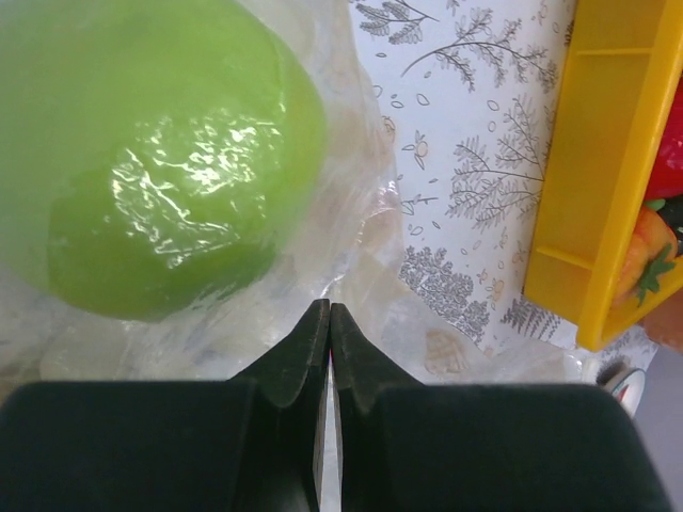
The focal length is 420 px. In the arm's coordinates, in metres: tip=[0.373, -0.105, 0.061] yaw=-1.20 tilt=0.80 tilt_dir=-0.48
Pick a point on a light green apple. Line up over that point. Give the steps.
Light green apple: at (164, 127)
Where the gripper would land: (271, 272)
Offset right in the picture ≈ -0.053 m
Offset up in the picture ≈ 0.066 m
Picture right, in the arm's axes = (cos(yaw), sin(yaw)) = (cos(-1.20), sin(-1.20)) = (0.362, -0.932)
Picture up, in the arm's axes = (-sin(yaw), cos(yaw)) = (0.932, 0.362)
Move = offset right * picture right + offset up * picture up = -0.053 * (0.362, -0.932) + 0.066 * (0.932, 0.362) = (0.042, 0.073) m
Goal = tip + move = (0.373, -0.105) + (0.042, 0.073) = (0.415, -0.032) m
Distance to move = sqrt(0.042^2 + 0.073^2) = 0.084 m
Lined up already (within 0.02 m)? 0.084 >= 0.02, so no
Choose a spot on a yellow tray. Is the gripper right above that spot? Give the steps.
Yellow tray: at (624, 61)
Where the gripper would land: (271, 272)
Offset right in the picture ≈ 0.192 m
Offset up in the picture ≈ 0.087 m
Picture right, in the arm's axes = (cos(yaw), sin(yaw)) = (cos(-1.20), sin(-1.20)) = (0.362, -0.932)
Picture up, in the arm's axes = (-sin(yaw), cos(yaw)) = (0.932, 0.362)
Move = offset right * picture right + offset up * picture up = 0.192 * (0.362, -0.932) + 0.087 * (0.932, 0.362) = (0.151, -0.147) m
Goal = tip + move = (0.373, -0.105) + (0.151, -0.147) = (0.524, -0.252) m
Distance to move = sqrt(0.151^2 + (-0.147)^2) = 0.211 m
Lined up (within 0.02 m)? 0.211 >= 0.02, so no
